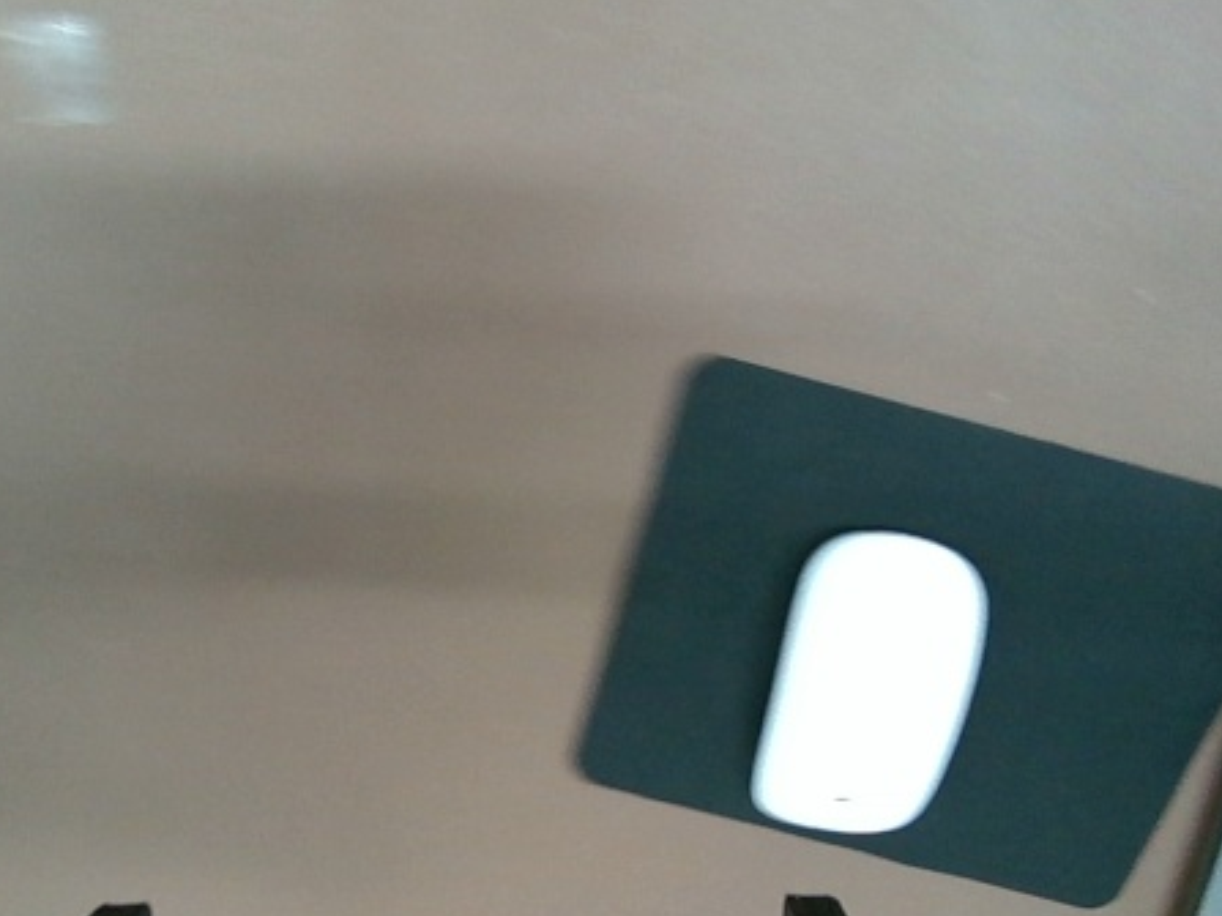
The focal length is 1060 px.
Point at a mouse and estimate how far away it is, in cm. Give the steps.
Pixel: (870, 679)
Opposite edges: (778, 661), (969, 709)
Apparent span = sqrt((969 - 778)**2 + (709 - 661)**2) = 197 px
Actual span ~ 6.5 cm
Depth = focal length * actual span / apparent span = 1060 * 6.5 / 197 = 35.0 cm
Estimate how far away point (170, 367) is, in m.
0.35
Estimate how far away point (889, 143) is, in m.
0.30
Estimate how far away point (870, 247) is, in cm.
31.5
